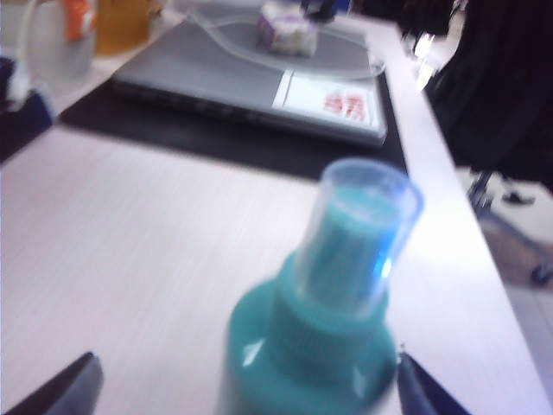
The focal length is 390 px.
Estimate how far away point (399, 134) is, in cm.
36.6
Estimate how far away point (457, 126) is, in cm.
106.8
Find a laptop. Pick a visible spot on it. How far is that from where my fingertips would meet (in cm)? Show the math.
Where the fingertips would meet: pixel (245, 365), depth ≈ 9.5 cm
Laptop: pixel (185, 73), depth ≈ 32.9 cm
Forward = object depth - fingertip depth = 32.9 - 9.5 = 23.4 cm
Right of the fingertips ≈ -7.3 cm
Down from the fingertips ≈ -15.1 cm
Total distance = √(forward² + right² + down²) = √(23.4² + (-7.3)² + (-15.1)²) = 28.8 cm
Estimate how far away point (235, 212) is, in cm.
24.1
